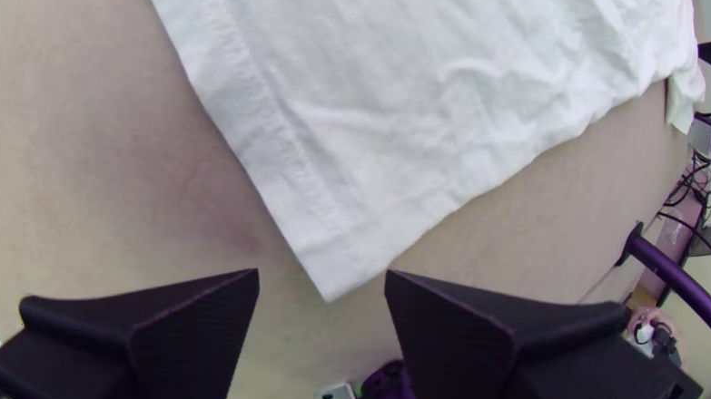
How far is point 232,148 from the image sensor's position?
3.99 inches

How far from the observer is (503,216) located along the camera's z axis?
16.2cm

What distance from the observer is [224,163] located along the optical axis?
0.337 ft

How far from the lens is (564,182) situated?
0.172 meters

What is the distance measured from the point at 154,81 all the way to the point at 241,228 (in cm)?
6.4

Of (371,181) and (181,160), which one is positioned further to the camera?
(371,181)

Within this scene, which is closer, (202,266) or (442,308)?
(442,308)

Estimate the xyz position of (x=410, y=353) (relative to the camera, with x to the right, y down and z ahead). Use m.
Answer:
(0.018, 0.046, 0.086)

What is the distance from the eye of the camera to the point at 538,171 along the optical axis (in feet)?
0.517

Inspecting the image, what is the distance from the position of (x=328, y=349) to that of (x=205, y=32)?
16.6cm

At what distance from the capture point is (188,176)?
0.100 metres

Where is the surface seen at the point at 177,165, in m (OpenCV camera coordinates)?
(-0.062, -0.012, 0.097)

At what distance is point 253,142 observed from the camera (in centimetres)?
10.3

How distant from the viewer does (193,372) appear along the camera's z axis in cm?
5.7

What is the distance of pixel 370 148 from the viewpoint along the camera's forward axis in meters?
0.117

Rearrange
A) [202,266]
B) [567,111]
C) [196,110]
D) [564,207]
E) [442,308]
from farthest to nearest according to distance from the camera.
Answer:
[564,207]
[567,111]
[202,266]
[196,110]
[442,308]

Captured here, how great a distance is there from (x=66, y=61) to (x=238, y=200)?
87mm

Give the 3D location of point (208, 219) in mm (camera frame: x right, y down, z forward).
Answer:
(-56, 8, 110)

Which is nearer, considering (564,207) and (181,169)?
(181,169)

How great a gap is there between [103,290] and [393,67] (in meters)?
0.159

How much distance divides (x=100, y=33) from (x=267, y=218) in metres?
0.095

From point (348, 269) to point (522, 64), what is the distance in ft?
0.409

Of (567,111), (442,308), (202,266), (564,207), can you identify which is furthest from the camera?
(564,207)
